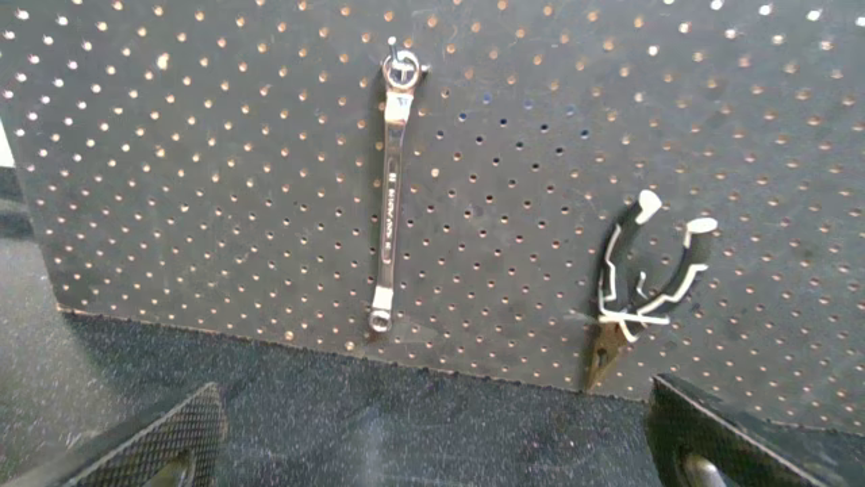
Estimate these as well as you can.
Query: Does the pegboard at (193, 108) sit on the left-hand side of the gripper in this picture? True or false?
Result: True.
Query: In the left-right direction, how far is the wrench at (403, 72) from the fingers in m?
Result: Left: 0.026 m.
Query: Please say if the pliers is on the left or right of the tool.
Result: Right.
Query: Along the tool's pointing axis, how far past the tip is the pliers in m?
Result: 0.182 m.
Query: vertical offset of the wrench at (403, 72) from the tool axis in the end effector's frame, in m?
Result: Up: 0.049 m.
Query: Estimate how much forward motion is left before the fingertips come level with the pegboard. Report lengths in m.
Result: 0.222 m.
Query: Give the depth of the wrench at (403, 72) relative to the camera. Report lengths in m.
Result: 0.267 m.
